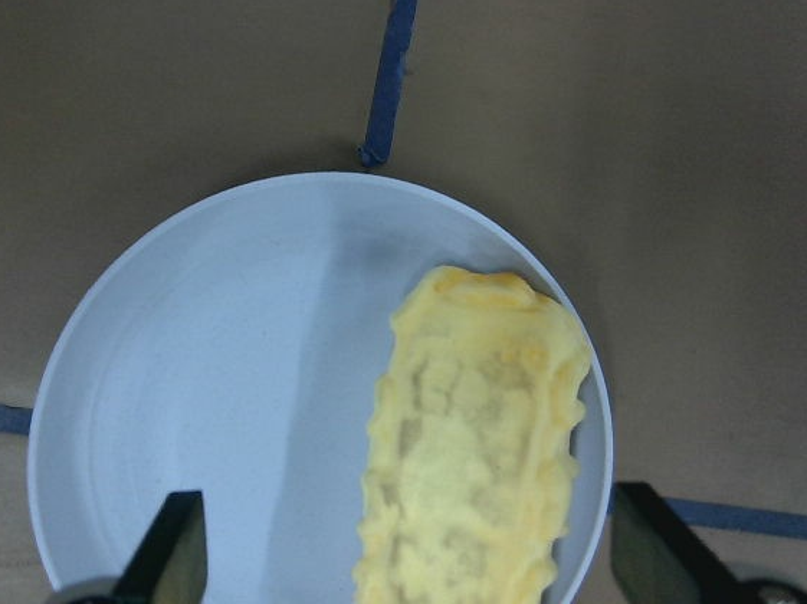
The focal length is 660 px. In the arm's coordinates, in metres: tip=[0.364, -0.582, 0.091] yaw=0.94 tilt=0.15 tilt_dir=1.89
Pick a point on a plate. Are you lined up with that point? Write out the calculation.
Plate: at (215, 367)
Going straight down, the gripper lands at: (374, 440)
Offset right in the picture ≈ -0.056 m
Offset up in the picture ≈ 0.022 m
Picture right, in the arm's axes = (cos(yaw), sin(yaw)) = (cos(0.94), sin(0.94)) = (0.590, 0.808)
Picture up, in the arm's axes = (-sin(yaw), cos(yaw)) = (-0.808, 0.590)
Move = offset right · picture right + offset up · picture up = -0.056 · (0.590, 0.808) + 0.022 · (-0.808, 0.590) = (-0.051, -0.032) m
New position = tip + move = (0.364, -0.582) + (-0.051, -0.032) = (0.313, -0.614) m
Distance to move = √((-0.051)² + (-0.032)²) = 0.060 m
Lined up (within 0.02 m)? 0.060 ≥ 0.02, so no
